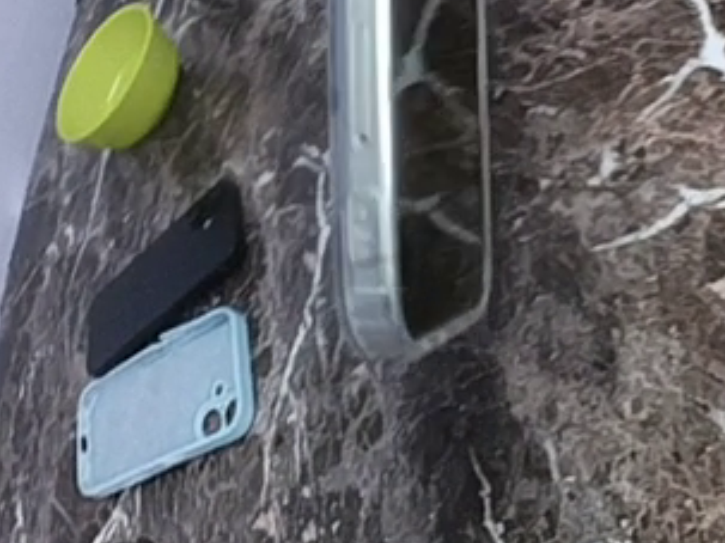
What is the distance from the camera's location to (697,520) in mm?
265

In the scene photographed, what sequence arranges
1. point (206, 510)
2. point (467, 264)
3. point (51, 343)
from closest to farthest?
point (467, 264) → point (206, 510) → point (51, 343)

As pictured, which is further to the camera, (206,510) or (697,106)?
(206,510)

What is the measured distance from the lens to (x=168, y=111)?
0.581 m

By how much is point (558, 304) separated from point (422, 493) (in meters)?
0.099

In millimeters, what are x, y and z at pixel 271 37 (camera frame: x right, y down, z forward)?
(-62, -154, 530)

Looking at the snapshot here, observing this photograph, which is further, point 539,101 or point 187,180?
point 187,180

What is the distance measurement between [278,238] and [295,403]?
0.321ft

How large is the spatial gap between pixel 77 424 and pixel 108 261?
117mm

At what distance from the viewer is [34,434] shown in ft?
1.837

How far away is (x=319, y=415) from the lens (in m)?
0.394

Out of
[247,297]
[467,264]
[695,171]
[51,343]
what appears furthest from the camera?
[51,343]

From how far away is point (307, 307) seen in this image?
1.388ft

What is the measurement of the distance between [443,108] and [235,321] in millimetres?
307

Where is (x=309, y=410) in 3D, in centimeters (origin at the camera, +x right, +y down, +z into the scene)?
(-2.6, 6.8, 39.8)

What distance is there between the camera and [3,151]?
733 mm

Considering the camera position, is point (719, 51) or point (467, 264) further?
point (719, 51)

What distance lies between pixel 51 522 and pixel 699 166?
1.491 ft

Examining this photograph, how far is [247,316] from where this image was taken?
0.451 m

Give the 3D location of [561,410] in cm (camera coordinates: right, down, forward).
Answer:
(7.7, 5.6, 31.4)

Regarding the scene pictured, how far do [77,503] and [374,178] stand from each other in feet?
1.442

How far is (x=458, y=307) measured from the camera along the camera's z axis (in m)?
0.157

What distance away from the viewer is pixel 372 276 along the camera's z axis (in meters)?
0.138
